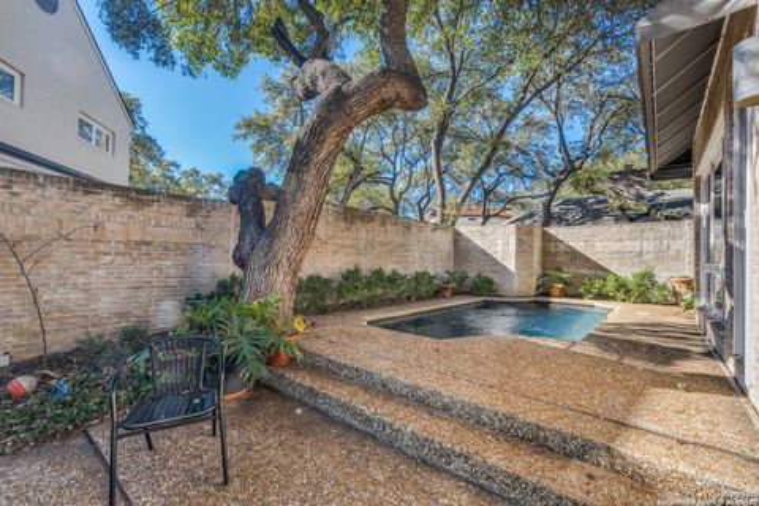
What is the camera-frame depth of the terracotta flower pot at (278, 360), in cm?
365.4
